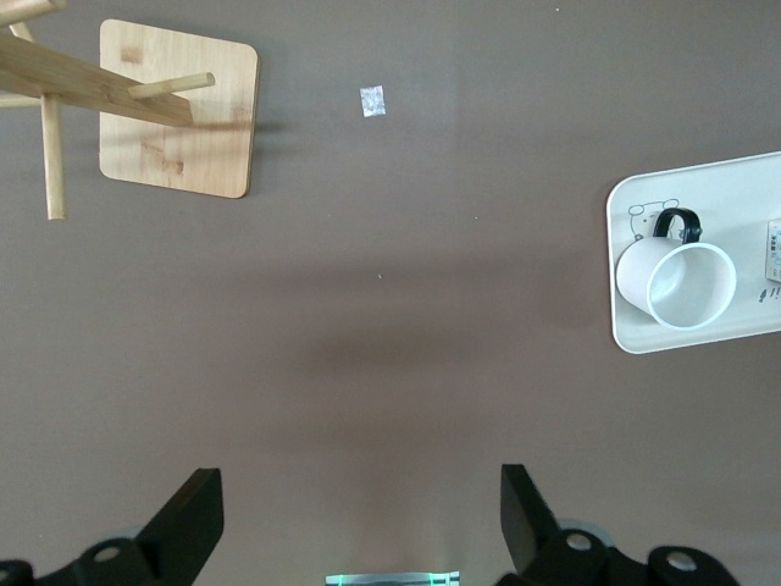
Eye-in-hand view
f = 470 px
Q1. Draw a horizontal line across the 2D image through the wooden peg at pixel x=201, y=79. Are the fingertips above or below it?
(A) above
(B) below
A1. B

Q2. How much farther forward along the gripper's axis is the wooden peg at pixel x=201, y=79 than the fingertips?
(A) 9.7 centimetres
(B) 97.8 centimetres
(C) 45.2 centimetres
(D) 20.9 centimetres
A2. D

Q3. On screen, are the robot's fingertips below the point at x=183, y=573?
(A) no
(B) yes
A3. A

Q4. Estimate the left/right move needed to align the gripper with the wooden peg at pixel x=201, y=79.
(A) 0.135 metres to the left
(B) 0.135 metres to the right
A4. A

